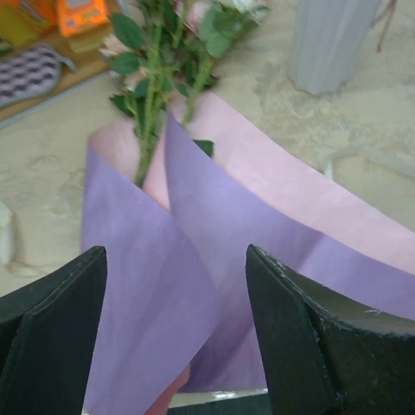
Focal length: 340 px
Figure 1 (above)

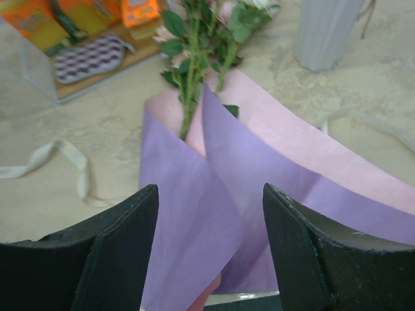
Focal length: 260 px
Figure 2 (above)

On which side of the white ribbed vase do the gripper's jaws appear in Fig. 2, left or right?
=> Left
